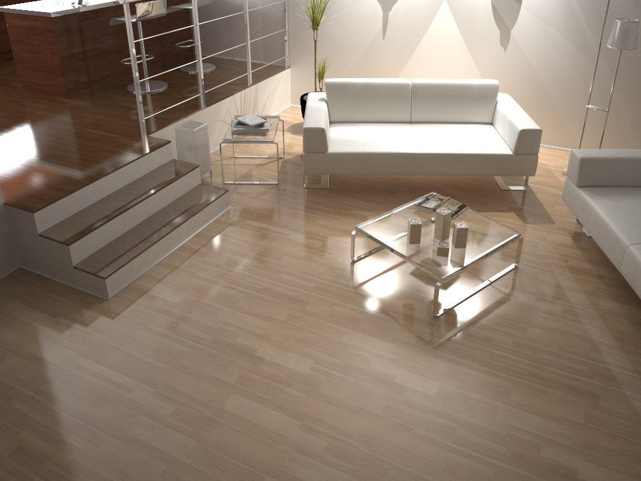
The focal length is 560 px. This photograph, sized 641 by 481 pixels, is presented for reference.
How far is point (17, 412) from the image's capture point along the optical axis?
104 inches

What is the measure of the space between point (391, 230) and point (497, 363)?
97 centimetres

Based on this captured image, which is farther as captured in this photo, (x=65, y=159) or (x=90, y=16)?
(x=90, y=16)

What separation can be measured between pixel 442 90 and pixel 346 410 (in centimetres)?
288

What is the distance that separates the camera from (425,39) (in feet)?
16.9

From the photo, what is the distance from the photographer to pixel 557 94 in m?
4.90

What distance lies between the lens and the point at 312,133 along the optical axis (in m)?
4.05

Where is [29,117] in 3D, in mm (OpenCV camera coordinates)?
(-2453, -1031, 4589)

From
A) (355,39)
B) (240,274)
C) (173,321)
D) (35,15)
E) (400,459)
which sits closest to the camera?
(400,459)

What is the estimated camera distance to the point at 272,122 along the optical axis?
461 cm

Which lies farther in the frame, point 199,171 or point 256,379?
point 199,171

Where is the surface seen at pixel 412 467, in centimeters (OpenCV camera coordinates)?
(37, 90, 240)

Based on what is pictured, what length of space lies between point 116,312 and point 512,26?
3995 millimetres

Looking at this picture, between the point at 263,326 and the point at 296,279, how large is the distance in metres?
0.44

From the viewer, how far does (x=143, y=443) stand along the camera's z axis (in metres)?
2.50

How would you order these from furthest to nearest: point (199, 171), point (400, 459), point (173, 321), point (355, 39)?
point (355, 39) > point (199, 171) > point (173, 321) > point (400, 459)

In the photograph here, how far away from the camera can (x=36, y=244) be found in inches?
133

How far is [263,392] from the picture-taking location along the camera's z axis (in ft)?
8.93

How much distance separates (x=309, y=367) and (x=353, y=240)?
0.93 meters

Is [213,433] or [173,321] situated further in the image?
[173,321]

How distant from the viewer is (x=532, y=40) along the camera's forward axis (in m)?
4.76

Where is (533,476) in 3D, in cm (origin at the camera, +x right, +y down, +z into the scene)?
(84, 92, 237)

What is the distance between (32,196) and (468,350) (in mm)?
2676
